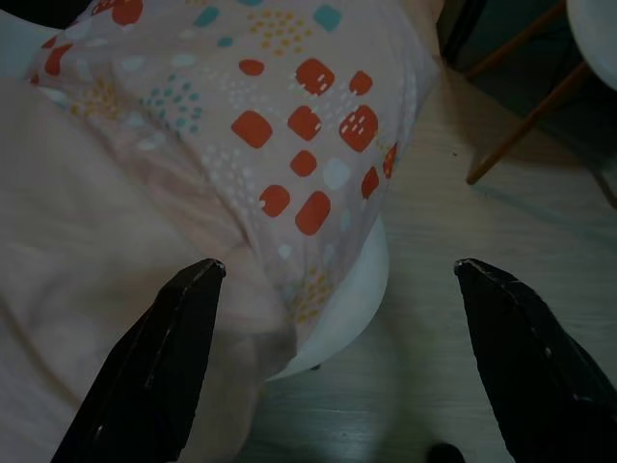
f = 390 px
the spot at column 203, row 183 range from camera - 28.8 cm
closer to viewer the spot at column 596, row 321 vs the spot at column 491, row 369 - the spot at column 491, row 369
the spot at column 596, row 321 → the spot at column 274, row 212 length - 82.2 cm
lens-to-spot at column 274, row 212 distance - 30.6 cm
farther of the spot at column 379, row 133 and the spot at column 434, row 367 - the spot at column 434, row 367
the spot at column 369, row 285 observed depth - 39.2 cm
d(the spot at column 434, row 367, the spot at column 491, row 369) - 78.1 cm
